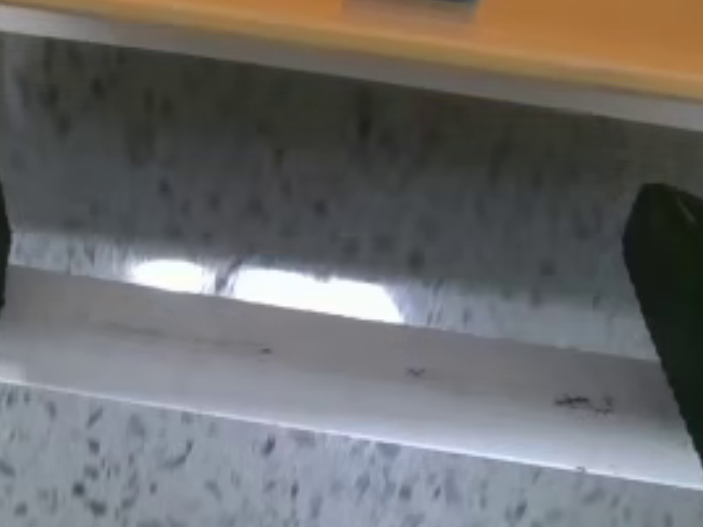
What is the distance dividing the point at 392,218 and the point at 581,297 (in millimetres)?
36

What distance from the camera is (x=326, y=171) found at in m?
0.14

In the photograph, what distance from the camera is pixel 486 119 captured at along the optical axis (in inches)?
5.47

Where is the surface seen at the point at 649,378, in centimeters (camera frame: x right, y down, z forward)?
(4.3, 1.7, 12.9)

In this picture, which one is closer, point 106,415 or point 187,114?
point 187,114

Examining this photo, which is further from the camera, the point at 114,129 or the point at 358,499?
the point at 358,499

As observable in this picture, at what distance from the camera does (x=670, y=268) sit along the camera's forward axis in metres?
0.12

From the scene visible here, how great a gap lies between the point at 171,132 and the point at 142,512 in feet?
0.25

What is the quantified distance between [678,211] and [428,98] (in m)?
0.04

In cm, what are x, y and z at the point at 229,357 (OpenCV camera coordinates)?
(-1.7, 1.3, 11.8)

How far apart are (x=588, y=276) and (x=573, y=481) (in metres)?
0.04

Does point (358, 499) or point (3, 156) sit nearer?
point (3, 156)

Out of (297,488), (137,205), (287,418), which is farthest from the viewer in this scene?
(297,488)

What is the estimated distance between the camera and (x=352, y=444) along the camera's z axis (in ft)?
0.53

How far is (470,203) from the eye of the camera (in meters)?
0.14

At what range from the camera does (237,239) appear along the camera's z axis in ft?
0.47

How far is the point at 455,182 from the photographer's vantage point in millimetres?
143

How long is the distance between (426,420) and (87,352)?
0.05 meters

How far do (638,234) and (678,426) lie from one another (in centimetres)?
2.7

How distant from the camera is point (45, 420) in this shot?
0.16 m

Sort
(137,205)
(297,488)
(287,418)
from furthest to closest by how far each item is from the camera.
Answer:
(297,488), (137,205), (287,418)

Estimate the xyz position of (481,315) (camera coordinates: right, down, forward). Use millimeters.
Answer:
(22, 9, 152)

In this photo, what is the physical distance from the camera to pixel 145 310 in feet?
0.40
